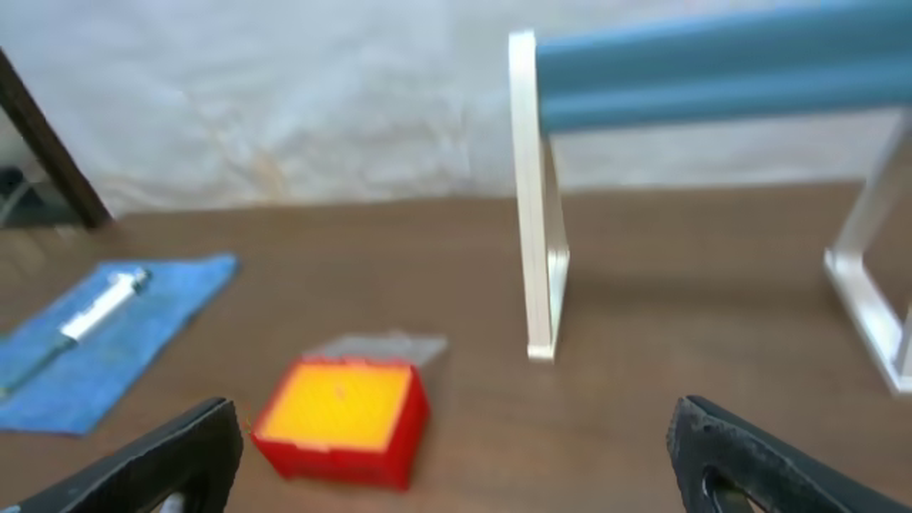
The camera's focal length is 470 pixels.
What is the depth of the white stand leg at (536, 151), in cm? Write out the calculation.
True size ~ 28.3 cm
Endpoints: (528, 31), (552, 358)
Apparent size = sqrt((552 - 528)**2 + (358 - 31)**2) = 328 px
Distance from the camera = focal length * true size / apparent size = 470 * 28.3 / 328 = 40.6 cm
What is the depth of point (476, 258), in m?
0.614
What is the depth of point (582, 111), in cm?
35.2
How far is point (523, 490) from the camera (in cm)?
35.5
